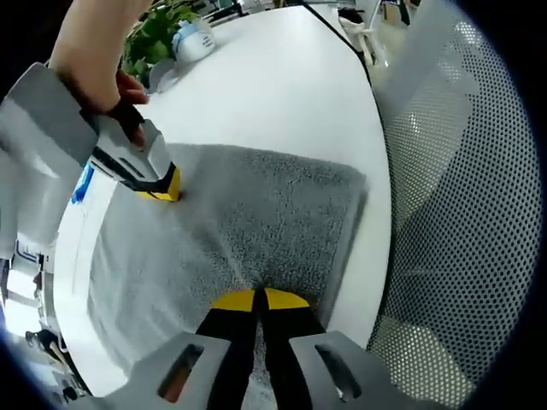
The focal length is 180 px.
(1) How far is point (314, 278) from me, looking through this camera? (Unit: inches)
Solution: 4.3
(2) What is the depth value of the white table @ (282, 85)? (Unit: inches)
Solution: 8.0
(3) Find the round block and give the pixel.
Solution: no round block in this image
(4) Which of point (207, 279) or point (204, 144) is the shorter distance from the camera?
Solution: point (207, 279)
